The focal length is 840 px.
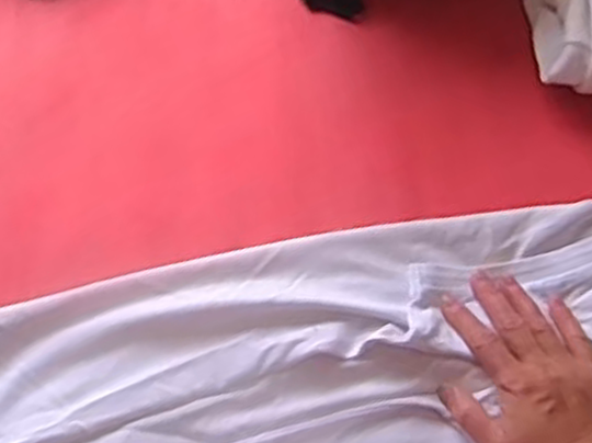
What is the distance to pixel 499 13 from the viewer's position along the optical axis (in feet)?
2.490

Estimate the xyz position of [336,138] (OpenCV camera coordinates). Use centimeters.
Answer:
(3.3, -6.9, 70.8)

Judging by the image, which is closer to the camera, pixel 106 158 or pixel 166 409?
pixel 166 409

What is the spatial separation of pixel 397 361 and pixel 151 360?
0.179 meters

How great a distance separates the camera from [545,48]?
71.2 cm

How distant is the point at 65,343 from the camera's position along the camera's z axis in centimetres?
61.7

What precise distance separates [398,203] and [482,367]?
5.83 inches

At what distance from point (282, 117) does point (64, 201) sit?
195mm

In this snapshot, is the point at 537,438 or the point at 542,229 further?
the point at 542,229

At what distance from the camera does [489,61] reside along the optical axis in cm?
73.2

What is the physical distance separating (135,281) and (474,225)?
265mm

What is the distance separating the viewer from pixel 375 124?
71.1 centimetres

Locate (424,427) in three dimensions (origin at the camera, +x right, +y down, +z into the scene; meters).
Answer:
(0.090, 0.144, 0.588)

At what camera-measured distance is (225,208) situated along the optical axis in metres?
0.681

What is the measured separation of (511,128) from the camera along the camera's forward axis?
70.0 cm

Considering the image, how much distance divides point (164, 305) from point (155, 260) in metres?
0.041

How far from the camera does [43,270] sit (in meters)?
0.644

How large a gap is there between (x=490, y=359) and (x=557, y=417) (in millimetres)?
60

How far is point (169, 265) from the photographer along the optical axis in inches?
25.31

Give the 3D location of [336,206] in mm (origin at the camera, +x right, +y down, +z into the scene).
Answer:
(32, -11, 683)
